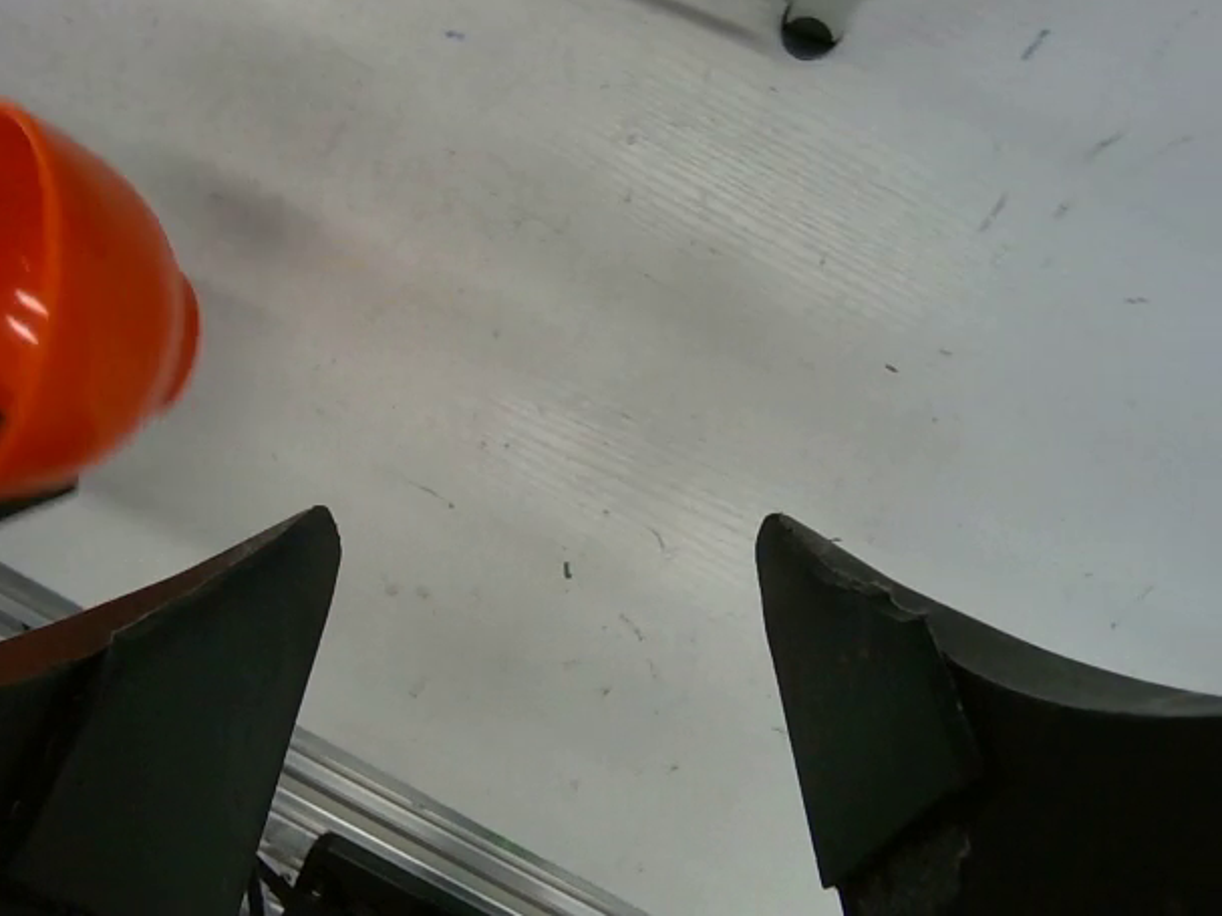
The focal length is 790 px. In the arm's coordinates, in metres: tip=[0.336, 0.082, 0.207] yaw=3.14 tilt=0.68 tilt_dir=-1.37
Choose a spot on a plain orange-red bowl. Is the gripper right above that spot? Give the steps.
Plain orange-red bowl: at (65, 307)
Going straight down, the gripper lands at: (640, 384)
Offset right in the image ≈ -0.125 m
Offset up in the image ≈ 0.039 m
Image right, in the arm's axes = (cos(yaw), sin(yaw)) = (cos(3.14), sin(3.14)) = (-1.000, 0.002)
Image up, in the arm's axes = (-sin(yaw), cos(yaw)) = (-0.002, -1.000)
Move = offset right × image right + offset up × image up = -0.125 × (-1.000, 0.002) + 0.039 × (-0.002, -1.000) = (0.125, -0.039) m
New position = tip + move = (0.336, 0.082) + (0.125, -0.039) = (0.461, 0.043) m
Length of the move = √(0.125² + (-0.039)²) = 0.131 m
Lined up (within 0.02 m)? 0.131 ≥ 0.02, so no
